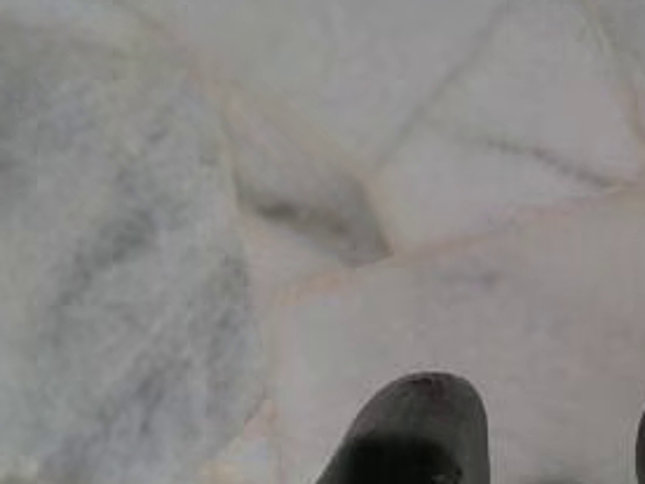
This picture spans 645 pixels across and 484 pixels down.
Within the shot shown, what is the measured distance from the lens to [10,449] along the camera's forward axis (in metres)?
0.745

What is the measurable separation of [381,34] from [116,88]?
20.5cm

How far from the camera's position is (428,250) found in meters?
0.696

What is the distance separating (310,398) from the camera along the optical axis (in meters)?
0.697

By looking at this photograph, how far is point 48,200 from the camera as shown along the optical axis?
77.1 centimetres

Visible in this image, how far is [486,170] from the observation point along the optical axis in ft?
2.286

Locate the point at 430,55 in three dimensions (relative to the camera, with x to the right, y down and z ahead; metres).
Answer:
(0.082, -0.137, 0.723)

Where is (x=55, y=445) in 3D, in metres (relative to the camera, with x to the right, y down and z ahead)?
(-0.194, 0.152, 0.737)

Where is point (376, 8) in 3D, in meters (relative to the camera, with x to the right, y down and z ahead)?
(0.043, -0.173, 0.740)

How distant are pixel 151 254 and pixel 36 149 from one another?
124mm

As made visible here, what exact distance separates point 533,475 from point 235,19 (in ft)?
1.336

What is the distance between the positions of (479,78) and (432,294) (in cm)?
16.4

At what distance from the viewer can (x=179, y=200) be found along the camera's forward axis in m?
0.746

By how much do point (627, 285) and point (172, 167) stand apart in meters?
0.349

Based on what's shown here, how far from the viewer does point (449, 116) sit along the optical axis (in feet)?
2.332

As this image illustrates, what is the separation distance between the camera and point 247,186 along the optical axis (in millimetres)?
736

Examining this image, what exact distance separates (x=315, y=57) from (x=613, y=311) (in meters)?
0.292

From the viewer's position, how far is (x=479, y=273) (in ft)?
2.245
